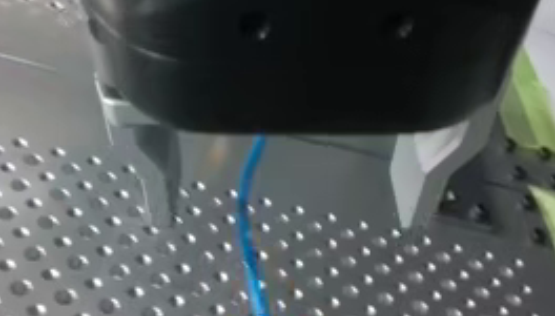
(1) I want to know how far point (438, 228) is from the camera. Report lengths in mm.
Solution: 395 mm
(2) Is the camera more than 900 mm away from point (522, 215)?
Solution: no
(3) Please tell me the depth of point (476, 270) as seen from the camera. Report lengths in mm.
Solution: 378 mm
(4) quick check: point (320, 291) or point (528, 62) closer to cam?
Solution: point (320, 291)
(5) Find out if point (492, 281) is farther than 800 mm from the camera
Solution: no
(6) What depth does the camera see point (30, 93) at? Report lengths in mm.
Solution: 373 mm
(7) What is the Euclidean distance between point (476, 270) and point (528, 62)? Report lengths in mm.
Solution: 282 mm
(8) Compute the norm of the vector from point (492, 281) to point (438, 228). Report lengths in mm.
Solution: 43 mm
